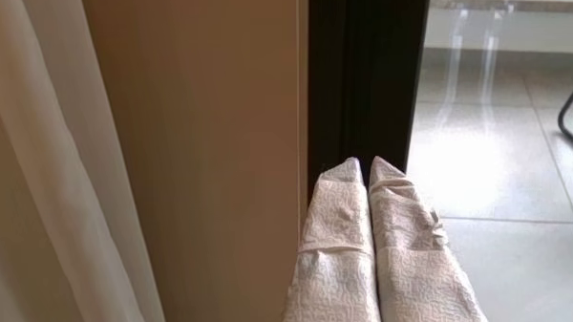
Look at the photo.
In this picture, how far from the camera is point [569, 232], in inches? 58.5
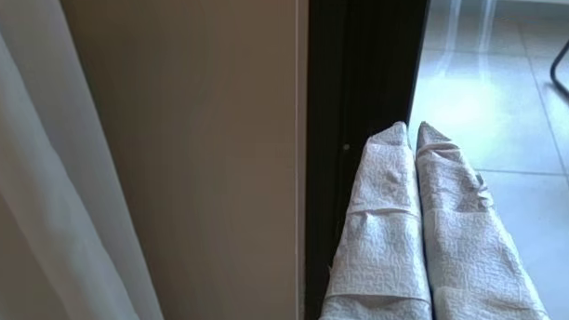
In this picture, how far from the camera is point [345, 11], in inches? 21.8
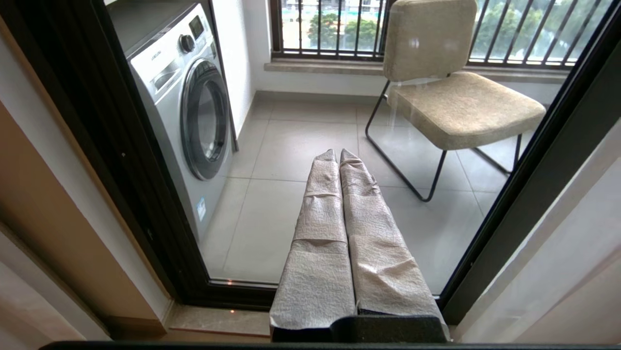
In this picture, how far from the camera is point [125, 127], in inches? 26.6
